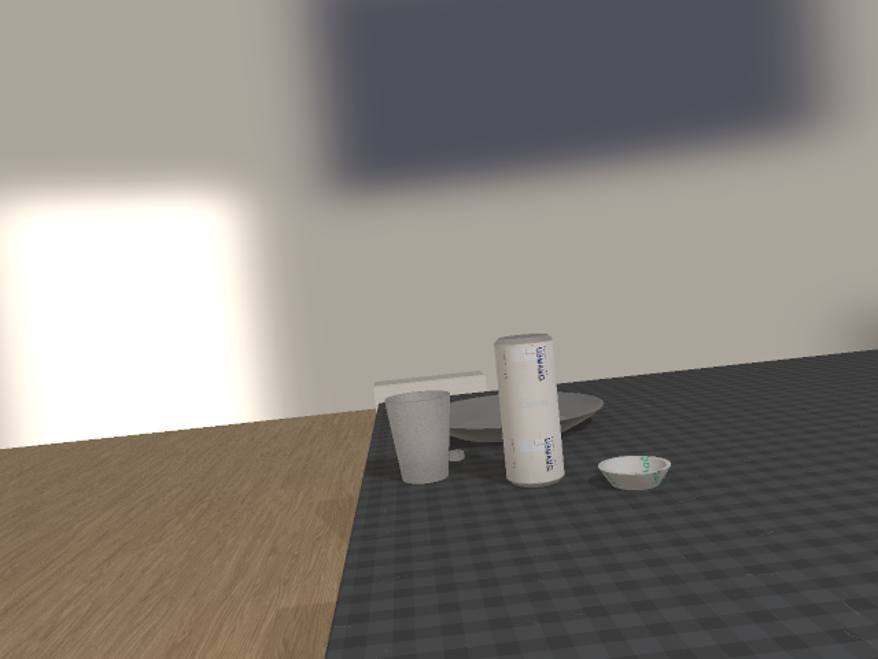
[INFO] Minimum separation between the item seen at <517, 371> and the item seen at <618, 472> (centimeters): 3.3
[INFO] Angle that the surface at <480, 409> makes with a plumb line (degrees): 60
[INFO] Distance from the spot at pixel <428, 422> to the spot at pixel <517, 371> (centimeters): 10.5
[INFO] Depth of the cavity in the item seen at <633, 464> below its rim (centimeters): 1.3
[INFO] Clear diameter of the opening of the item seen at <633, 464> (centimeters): 5.4
